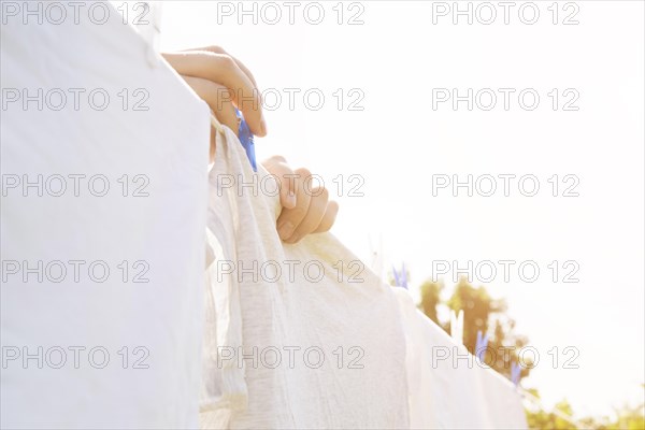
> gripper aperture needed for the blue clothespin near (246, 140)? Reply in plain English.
12 mm
